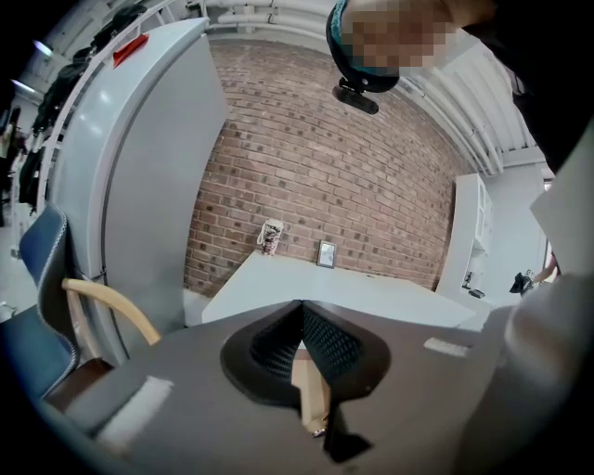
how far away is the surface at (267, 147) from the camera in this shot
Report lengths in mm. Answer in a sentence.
From where the picture was taken, the surface at (267, 147) is about 710 mm away.

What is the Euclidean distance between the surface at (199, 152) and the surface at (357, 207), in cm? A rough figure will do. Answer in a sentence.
The segment joining the surface at (199, 152) and the surface at (357, 207) has a length of 91 cm.

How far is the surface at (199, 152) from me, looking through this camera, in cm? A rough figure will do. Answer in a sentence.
The surface at (199, 152) has a depth from the camera of 51 cm.

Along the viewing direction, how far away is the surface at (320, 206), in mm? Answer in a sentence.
The z-distance from the camera to the surface at (320, 206) is 794 mm.

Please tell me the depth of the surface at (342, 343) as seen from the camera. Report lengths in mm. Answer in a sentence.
The range from the camera to the surface at (342, 343) is 63 mm.

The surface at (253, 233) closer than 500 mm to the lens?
No

